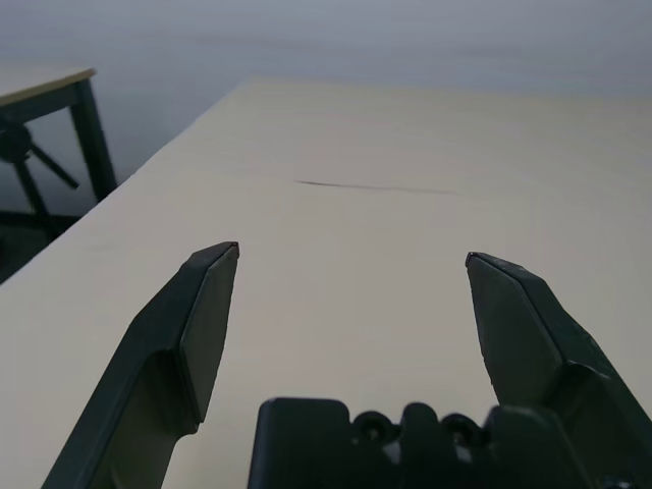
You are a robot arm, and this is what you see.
- range offset point (251, 50) behind point (362, 310): 30.7 inches
- additional distance point (104, 43) beyond point (123, 223): 31.3 inches
- measured distance point (104, 43) to point (106, 342): 48.8 inches
- point (106, 342) or point (75, 99) farther away: point (75, 99)
- point (123, 223) ↔ point (362, 310) distance: 9.5 inches
- point (86, 269) observed depth: 12.2 inches
